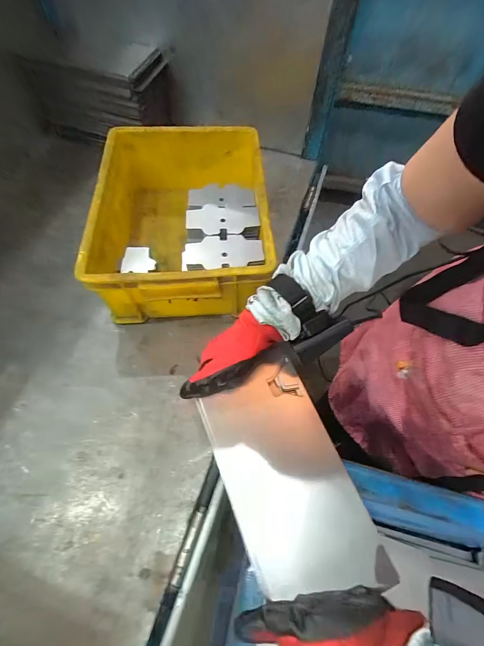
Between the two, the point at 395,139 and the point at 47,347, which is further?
the point at 395,139

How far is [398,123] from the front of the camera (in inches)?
52.45

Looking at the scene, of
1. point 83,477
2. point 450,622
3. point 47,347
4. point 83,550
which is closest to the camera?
point 450,622

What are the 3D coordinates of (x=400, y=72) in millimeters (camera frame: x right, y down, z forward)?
(673, -1062, 1281)

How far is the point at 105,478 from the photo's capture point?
15.12 inches

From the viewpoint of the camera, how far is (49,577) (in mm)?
335

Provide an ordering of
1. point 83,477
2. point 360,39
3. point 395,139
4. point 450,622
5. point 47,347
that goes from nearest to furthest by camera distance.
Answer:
point 450,622 < point 83,477 < point 47,347 < point 360,39 < point 395,139

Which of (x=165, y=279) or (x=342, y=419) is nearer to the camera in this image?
(x=165, y=279)

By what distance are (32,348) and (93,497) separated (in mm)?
250

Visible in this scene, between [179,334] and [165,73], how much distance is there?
1.836 feet

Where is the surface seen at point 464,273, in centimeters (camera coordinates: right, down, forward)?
(28.7, -6.4, 38.8)

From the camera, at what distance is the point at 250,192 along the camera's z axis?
1.638ft

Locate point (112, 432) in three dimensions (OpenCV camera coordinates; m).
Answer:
(-0.177, 0.150, 0.412)

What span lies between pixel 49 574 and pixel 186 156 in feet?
2.159

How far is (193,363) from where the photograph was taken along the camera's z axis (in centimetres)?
45.9

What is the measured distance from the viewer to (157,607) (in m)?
0.324

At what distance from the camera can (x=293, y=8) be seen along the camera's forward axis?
0.597m

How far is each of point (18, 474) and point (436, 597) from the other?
455mm

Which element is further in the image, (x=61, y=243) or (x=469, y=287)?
(x=61, y=243)

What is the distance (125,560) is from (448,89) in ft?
6.039

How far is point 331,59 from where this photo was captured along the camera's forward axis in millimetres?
578

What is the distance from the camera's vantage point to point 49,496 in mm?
373

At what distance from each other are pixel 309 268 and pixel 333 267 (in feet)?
0.082
